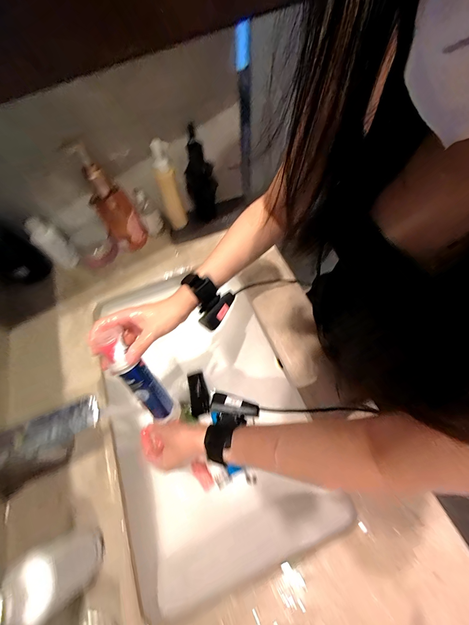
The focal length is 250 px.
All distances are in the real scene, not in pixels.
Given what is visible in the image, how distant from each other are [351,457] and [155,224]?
0.550 m

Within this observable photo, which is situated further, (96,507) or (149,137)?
(149,137)

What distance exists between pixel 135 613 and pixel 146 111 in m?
0.722

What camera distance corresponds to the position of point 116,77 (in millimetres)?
331

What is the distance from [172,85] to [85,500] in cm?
65.9

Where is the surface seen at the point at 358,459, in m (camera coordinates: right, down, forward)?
(0.118, 0.140, 0.239)

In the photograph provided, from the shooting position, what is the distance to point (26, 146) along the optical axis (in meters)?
0.455

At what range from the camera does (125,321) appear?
0.339 metres

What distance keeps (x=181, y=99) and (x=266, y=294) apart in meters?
0.375

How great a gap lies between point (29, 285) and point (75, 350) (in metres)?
0.224

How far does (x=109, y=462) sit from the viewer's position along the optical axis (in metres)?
0.409

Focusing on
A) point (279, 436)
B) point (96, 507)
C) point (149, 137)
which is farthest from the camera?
point (149, 137)

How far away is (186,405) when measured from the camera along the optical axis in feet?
1.964

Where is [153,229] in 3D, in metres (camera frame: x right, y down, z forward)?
(-0.183, -0.189, 0.570)

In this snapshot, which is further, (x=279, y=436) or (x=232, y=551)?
(x=232, y=551)

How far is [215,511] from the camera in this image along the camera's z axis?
19.20 inches

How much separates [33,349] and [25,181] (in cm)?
35.3

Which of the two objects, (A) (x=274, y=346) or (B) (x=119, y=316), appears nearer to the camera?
(B) (x=119, y=316)

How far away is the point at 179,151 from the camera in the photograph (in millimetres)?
482

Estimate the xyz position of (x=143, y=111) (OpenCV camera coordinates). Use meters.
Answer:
(-0.149, -0.331, 0.414)

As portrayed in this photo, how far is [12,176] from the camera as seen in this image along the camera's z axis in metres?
0.507

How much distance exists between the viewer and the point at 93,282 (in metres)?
0.577

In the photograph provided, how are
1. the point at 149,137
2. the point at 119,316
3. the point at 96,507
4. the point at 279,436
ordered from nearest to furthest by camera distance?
the point at 279,436 < the point at 119,316 < the point at 96,507 < the point at 149,137
